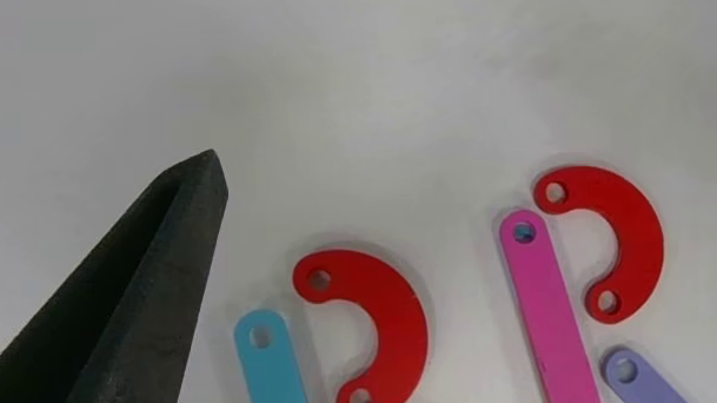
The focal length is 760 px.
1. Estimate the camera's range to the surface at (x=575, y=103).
Somewhere near 32cm.
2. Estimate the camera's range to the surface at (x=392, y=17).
Somewhere near 33cm.
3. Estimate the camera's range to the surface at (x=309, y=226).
Somewhere near 32cm.
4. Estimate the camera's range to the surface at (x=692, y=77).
Somewhere near 33cm.
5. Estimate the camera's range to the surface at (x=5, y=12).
Somewhere near 34cm.
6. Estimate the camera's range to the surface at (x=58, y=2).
Somewhere near 34cm.
